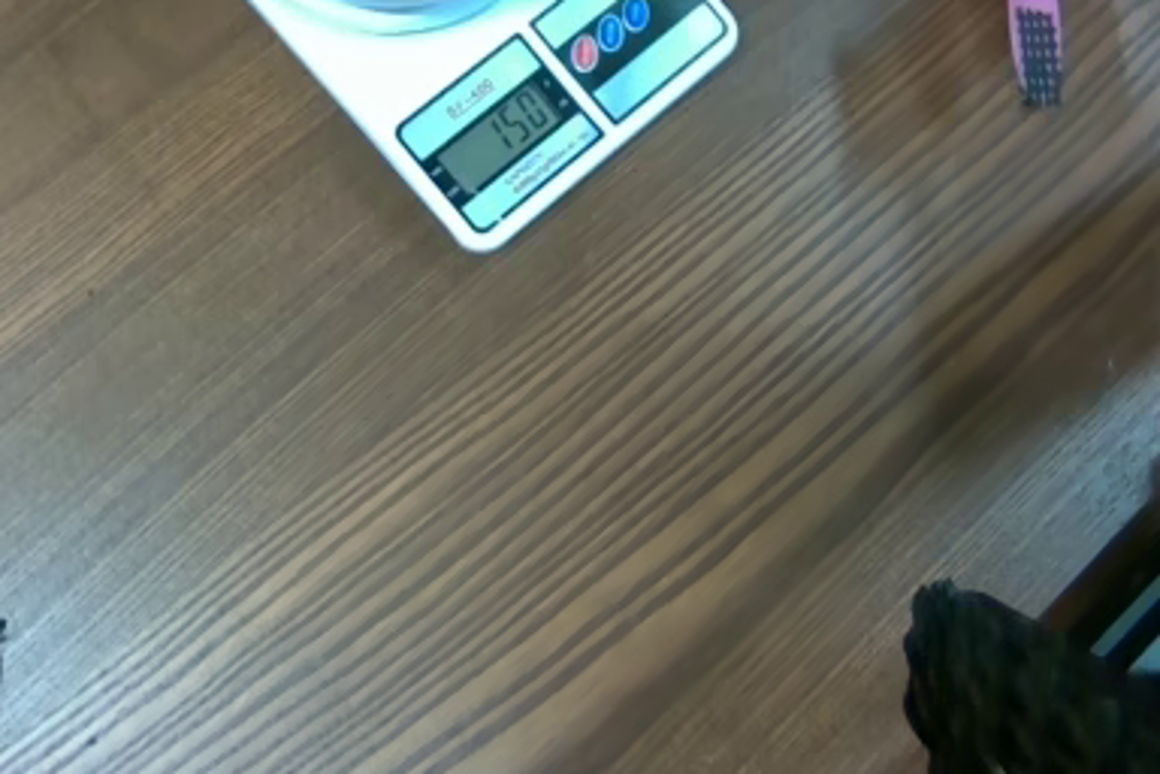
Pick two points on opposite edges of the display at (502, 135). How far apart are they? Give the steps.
True size ≈ 5.1 cm
Edges: (451, 177), (548, 99)
Size in pixels = sqrt((548 - 451)^2 + (177 - 99)^2) = 124 px
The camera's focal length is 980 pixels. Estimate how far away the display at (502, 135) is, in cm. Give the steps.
Distance = focal length * true size / size in pixels = 980 * 5.1 / 124 = 40.3 cm
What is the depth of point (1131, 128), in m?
0.431
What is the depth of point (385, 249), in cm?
40.2
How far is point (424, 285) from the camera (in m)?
0.400
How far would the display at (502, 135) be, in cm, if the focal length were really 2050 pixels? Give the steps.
Distance = focal length * true size / size in pixels = 2050 * 5.1 / 124 = 84.3 cm
